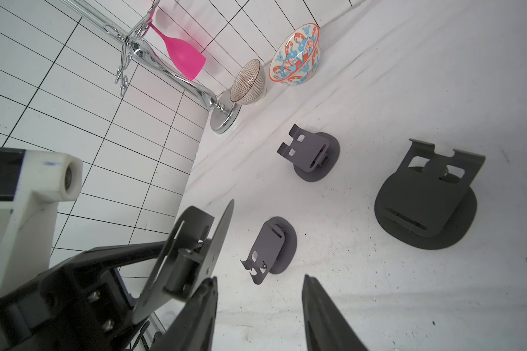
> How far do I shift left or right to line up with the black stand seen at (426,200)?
right 164 mm
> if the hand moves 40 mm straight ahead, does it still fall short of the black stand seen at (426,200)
yes
